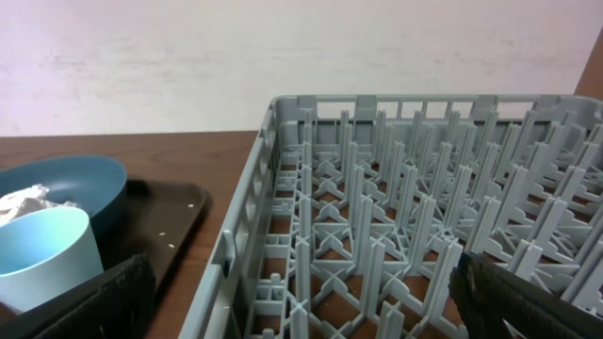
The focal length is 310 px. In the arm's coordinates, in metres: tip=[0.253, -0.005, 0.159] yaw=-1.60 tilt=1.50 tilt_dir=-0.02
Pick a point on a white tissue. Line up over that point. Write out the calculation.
White tissue: at (25, 201)
Where the gripper would land: below the image
Gap right in the image: about -0.293 m
Gap up in the image: about 0.193 m
Image right, in the arm's axes = (cos(yaw), sin(yaw)) = (cos(-1.60), sin(-1.60)) = (-0.029, -1.000)
Image up, in the arm's axes = (-sin(yaw), cos(yaw)) = (1.000, -0.029)
Move = gap right * image right + gap up * image up = -0.293 * (-0.029, -1.000) + 0.193 * (1.000, -0.029) = (0.201, 0.287) m
Target = tip + move = (0.253, -0.005) + (0.201, 0.287) = (0.454, 0.282) m
Length of the move = sqrt(0.201^2 + 0.287^2) = 0.350 m
Lined up already (within 0.02 m)? 0.350 >= 0.02, so no
